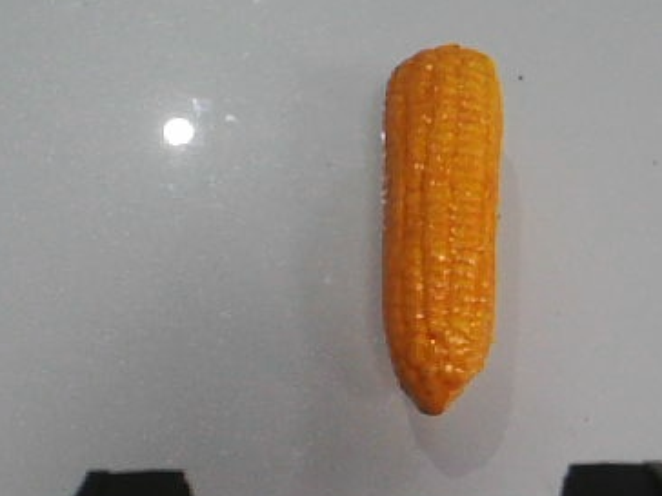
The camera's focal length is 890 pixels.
Query: please estimate depth for the spot at pixel (271, 360)
Report lengths in centimeters. Digits only.
Result: 32.5
Query: distance camera the spot at pixel (519, 64)
Report lengths in centimeters. Digits only.
Result: 37.3
Query: Distance from the spot at pixel (506, 126) to the spot at pixel (271, 360), in centimeters? Digits only.
Result: 13.4
Query: I'm wondering how far the spot at pixel (591, 258) is from the spot at pixel (233, 424). Report lengths in centimeters. Digits only.
Result: 14.7
Query: Please tell me the depth of the spot at pixel (233, 424) as seen from the camera. Report lengths in centimeters. Digits only.
Result: 31.6
Query: Give me the direct distance from the spot at pixel (493, 180) to the spot at pixel (42, 413). Report lengths in centimeters. Digits only.
Result: 17.9
Query: closer to camera: the spot at pixel (506, 126) or the spot at pixel (493, 180)?
Result: spot at pixel (493, 180)
